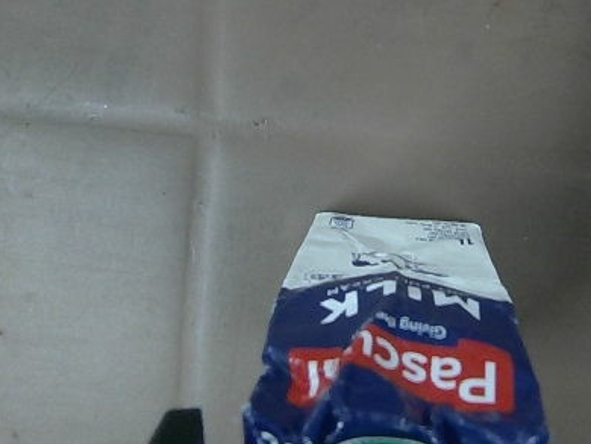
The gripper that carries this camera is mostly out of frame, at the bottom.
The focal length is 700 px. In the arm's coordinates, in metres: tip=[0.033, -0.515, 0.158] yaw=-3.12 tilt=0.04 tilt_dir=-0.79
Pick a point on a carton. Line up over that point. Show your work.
Carton: at (397, 411)
Where the gripper would land: (414, 423)
Gap right in the picture ≈ -0.004 m
Gap up in the picture ≈ 0.009 m
Picture right, in the arm's axes = (cos(yaw), sin(yaw)) = (cos(-3.12), sin(-3.12)) = (-1.000, -0.022)
Picture up, in the arm's axes = (-sin(yaw), cos(yaw)) = (0.022, -1.000)
Move = gap right × picture right + gap up × picture up = -0.004 × (-1.000, -0.022) + 0.009 × (0.022, -1.000) = (0.004, -0.009) m
Goal = tip + move = (0.033, -0.515) + (0.004, -0.009) = (0.037, -0.524) m
Length of the move = √(0.004² + (-0.009)²) = 0.010 m
Already lined up (within 0.02 m)? 0.010 < 0.02, so yes
